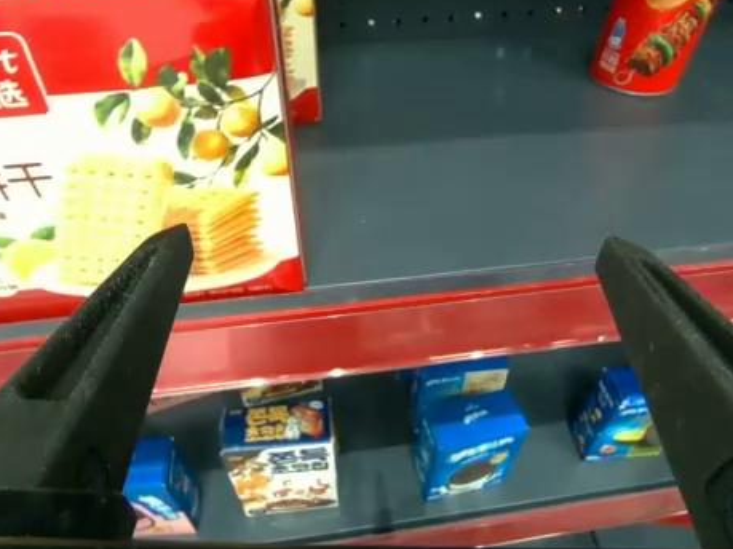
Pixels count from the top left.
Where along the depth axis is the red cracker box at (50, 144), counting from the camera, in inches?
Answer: 7.2 in
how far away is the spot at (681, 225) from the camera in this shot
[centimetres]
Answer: 30.8 cm
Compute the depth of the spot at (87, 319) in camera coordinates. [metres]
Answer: 0.091 m
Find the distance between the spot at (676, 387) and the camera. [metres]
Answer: 0.096 m
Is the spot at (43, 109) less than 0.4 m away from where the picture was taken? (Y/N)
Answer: Y
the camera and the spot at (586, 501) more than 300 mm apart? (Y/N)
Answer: Y
